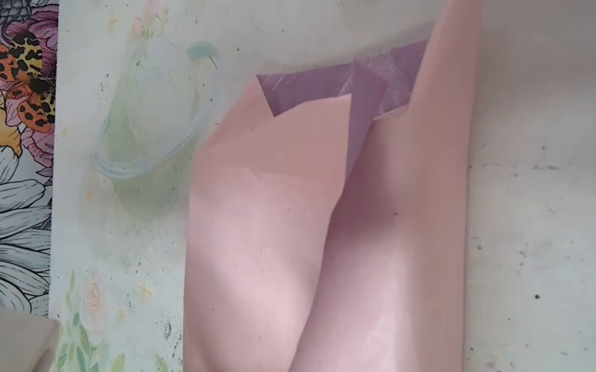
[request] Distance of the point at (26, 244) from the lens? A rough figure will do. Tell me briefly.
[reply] Close to 634 millimeters.
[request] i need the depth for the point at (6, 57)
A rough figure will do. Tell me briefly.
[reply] Maybe 616 millimeters.
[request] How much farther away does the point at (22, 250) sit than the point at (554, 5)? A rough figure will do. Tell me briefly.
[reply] 460 millimeters farther.
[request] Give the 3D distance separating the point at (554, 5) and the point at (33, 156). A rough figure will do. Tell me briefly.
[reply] Somewhere around 756 millimeters.
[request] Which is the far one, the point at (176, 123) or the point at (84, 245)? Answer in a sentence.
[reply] The point at (84, 245), it's more distant.
